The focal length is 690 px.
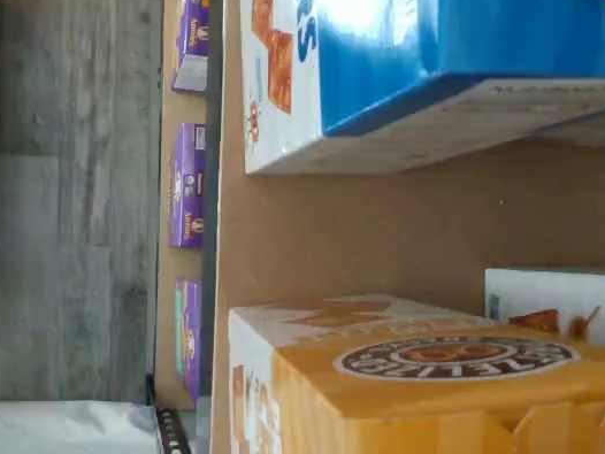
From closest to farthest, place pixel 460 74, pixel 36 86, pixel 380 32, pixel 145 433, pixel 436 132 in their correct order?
pixel 460 74 → pixel 380 32 → pixel 436 132 → pixel 145 433 → pixel 36 86

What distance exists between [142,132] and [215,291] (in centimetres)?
73.0

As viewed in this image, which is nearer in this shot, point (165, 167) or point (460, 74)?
point (460, 74)

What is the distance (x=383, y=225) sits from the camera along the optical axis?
34.5 centimetres

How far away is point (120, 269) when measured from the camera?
1020 mm

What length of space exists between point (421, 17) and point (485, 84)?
0.69 inches

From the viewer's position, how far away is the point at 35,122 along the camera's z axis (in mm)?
997

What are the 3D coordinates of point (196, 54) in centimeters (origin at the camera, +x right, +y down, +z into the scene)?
(-12.0, -19.4, 78.5)

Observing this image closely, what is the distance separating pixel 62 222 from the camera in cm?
100.2

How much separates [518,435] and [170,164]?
0.81 m

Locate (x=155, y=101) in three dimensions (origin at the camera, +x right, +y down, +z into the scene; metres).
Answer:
(-0.219, -0.187, 1.040)

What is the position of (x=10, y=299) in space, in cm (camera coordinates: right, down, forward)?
(-40.7, 10.1, 98.2)

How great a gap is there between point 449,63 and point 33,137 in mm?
968

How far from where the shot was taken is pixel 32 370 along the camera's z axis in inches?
38.79

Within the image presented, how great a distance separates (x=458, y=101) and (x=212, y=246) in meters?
0.22

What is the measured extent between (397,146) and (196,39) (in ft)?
1.98

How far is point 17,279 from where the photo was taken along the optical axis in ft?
3.23

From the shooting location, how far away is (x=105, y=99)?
1023 mm

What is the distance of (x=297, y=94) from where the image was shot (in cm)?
22.4

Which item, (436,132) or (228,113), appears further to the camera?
(228,113)

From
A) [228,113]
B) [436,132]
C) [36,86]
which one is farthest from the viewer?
[36,86]

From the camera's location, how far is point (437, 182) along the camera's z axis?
353 millimetres

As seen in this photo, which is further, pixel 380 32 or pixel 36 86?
pixel 36 86
